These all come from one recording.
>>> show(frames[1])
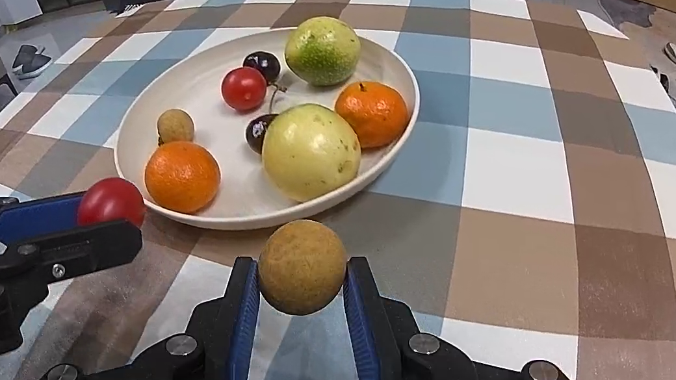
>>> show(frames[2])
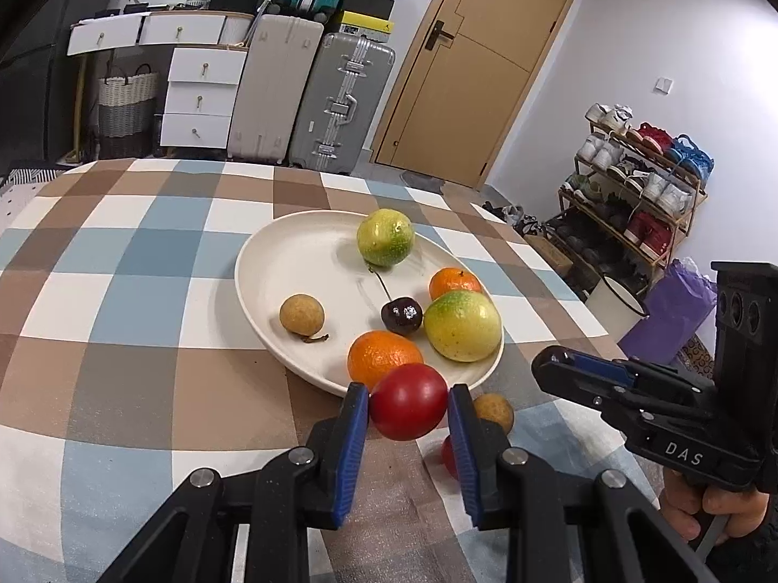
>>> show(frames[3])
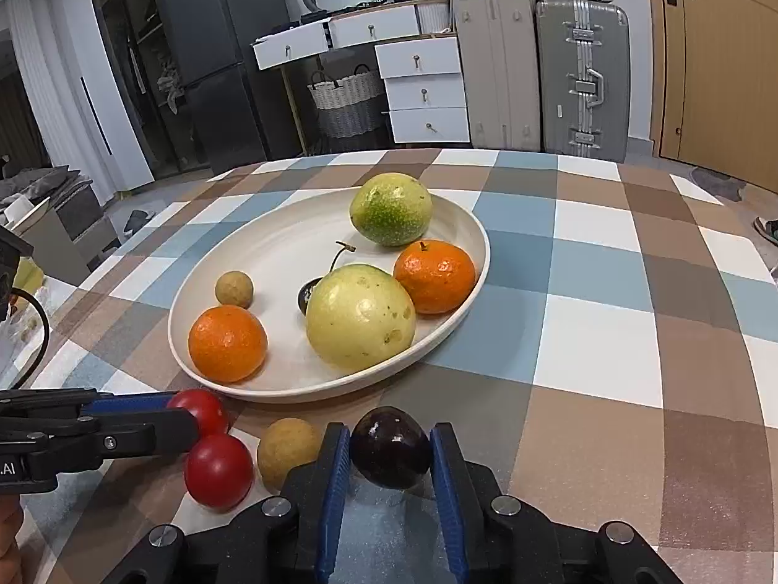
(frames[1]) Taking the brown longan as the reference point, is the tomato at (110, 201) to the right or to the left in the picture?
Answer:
left
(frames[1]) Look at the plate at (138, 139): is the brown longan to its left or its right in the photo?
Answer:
right
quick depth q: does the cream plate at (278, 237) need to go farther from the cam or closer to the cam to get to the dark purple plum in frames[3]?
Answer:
closer
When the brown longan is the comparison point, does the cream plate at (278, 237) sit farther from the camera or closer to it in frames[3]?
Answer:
farther
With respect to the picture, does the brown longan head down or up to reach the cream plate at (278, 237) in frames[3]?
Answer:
up
